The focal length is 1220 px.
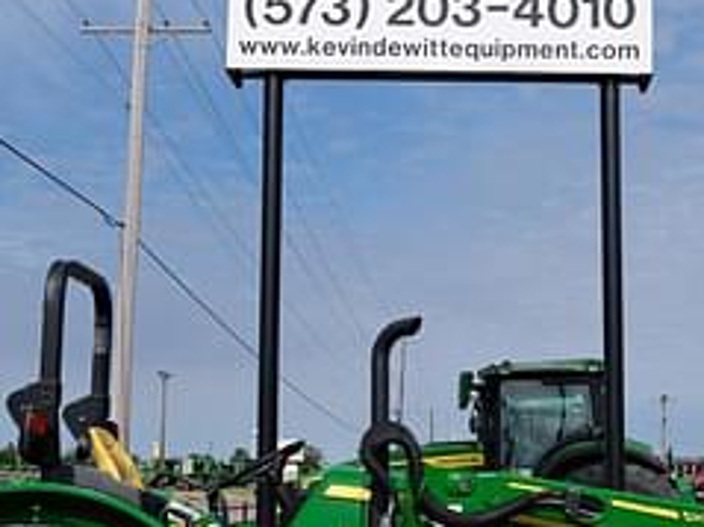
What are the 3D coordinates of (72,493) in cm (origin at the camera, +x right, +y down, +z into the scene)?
(-96, 80, 429)

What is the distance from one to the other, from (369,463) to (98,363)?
148cm

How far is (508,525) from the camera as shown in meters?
4.37

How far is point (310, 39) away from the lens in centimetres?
663

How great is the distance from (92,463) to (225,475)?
59cm

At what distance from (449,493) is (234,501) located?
11.1ft

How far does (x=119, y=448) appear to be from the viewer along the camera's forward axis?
4.99m

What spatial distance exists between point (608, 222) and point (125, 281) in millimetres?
11870

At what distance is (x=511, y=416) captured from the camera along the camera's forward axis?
12006 millimetres

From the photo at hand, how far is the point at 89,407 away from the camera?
200 inches

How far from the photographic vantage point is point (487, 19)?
21.4 ft

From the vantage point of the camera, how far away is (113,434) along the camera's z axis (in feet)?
17.1

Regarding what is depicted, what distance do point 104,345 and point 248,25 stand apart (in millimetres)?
2208

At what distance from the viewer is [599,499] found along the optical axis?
14.3 ft

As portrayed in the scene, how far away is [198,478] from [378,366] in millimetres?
1487

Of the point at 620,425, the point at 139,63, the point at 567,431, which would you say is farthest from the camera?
the point at 139,63

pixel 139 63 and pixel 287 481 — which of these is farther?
pixel 139 63

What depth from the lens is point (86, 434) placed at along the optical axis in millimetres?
5010

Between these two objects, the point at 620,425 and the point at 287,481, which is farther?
the point at 620,425

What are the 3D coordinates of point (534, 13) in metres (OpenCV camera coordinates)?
(0.98, -1.32, 6.54)

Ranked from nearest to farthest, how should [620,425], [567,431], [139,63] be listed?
[620,425] → [567,431] → [139,63]

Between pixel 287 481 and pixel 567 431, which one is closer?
pixel 287 481

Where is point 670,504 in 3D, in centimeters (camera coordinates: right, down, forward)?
(117, 88, 434)
